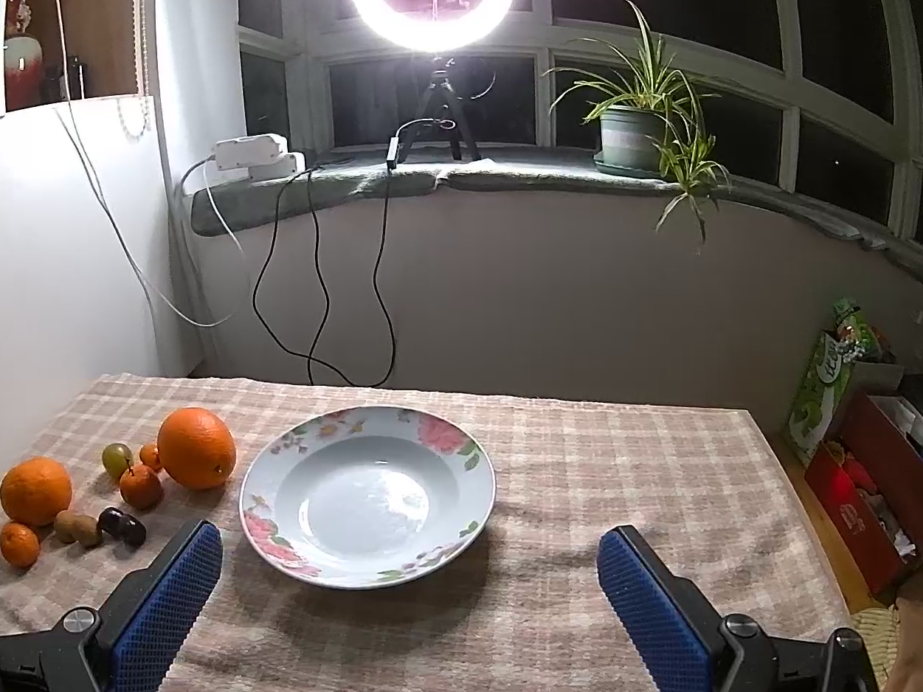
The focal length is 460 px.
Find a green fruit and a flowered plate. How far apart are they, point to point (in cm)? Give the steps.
Green fruit: pixel (118, 458), depth ≈ 36.1 cm
Flowered plate: pixel (364, 498), depth ≈ 33.4 cm
Offset across the image ≈ 23.8 cm
Depth offset = 36.1 − 33.4 = 2.7 cm
Total distance = √(offset across the image² + depth offset²) = √(23.8² + 2.7²) = 24.0 cm
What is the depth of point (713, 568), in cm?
25.2
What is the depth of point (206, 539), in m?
0.099
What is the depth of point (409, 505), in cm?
32.5
